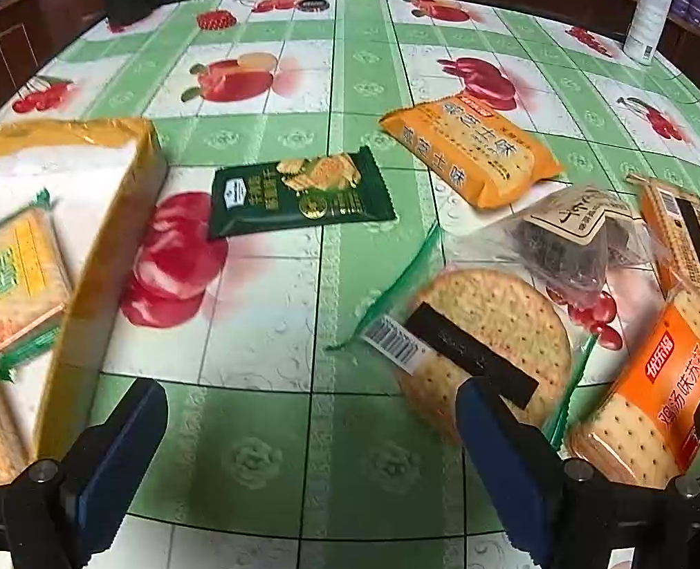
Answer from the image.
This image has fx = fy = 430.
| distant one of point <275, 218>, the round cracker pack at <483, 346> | point <275, 218> |
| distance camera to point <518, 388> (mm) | 147 |
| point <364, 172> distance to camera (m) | 0.222 |
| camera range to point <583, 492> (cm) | 6.6 |
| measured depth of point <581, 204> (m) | 0.172 |
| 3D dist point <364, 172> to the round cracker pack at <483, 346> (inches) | 4.5 |
